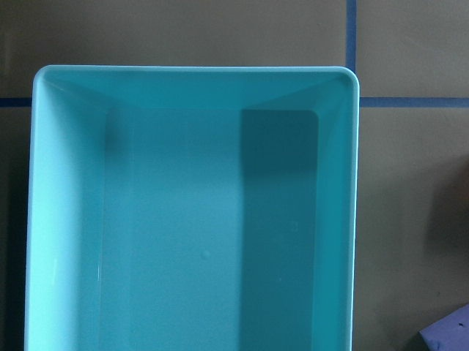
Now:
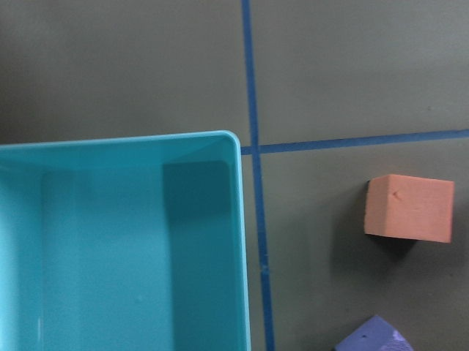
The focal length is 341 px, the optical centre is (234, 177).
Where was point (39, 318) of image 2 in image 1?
[97, 264]
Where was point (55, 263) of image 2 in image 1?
[116, 208]
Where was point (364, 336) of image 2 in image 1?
[461, 325]
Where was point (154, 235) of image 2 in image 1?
[226, 187]
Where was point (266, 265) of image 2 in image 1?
hidden
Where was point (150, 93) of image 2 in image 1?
[234, 25]
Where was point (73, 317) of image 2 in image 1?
[132, 268]
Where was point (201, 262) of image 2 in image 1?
[277, 222]
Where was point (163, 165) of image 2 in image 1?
[243, 110]
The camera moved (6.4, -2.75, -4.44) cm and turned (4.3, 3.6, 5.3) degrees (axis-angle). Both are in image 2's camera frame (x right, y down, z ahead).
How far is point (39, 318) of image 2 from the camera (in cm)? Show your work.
In image 1: (97, 264)
Lens distortion: small
Without the rotation = (97, 264) rotated by (-4.3, -3.6, -5.3) degrees = (78, 309)
Shift in x = 78 - 39 = 39 px
Pixels from centre = 78 - 234 = -156 px
Depth = (focal length * move right - pixels from centre * move ahead) / shift = (341 * 6.4 - (-156) * (-4.44)) / 39 = (2182.4 - 692.64) / 39 = 1489.76 / 39 = 38.2 cm
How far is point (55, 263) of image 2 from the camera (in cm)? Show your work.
In image 1: (116, 208)
Lens distortion: small
Without the rotation = (116, 208) rotated by (-4.3, -3.6, -5.3) degrees = (95, 247)
Shift in x = 95 - 55 = 40 px
Pixels from centre = 95 - 234 = -139 px
Depth = (focal length * move right - pixels from centre * move ahead) / shift = (341 * 6.4 - (-139) * (-4.44)) / 40 = (2182.4 - 617.16) / 40 = 1565.24 / 40 = 39.1 cm
